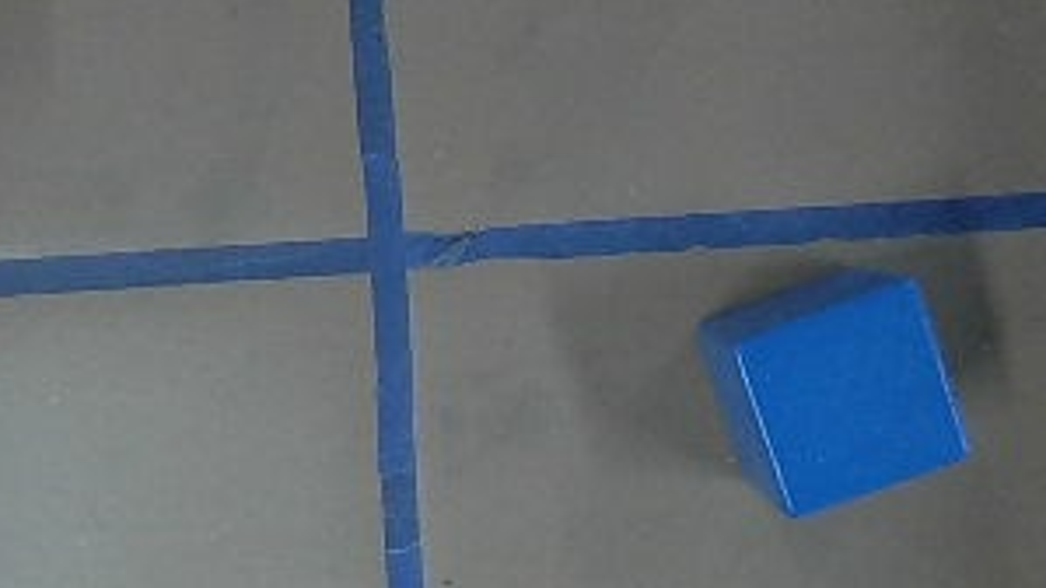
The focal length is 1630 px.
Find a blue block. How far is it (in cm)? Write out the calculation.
Location: (830, 372)
Opposite edges: (801, 289), (868, 491)
Size in the image = sqrt((868 - 801)**2 + (491 - 289)**2) = 213 px
True size ~ 5.5 cm
Distance from the camera = focal length * true size / size in the image = 1630 * 5.5 / 213 = 42.1 cm
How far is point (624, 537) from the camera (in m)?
0.46
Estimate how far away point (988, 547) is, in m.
0.47
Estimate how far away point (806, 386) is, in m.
0.41
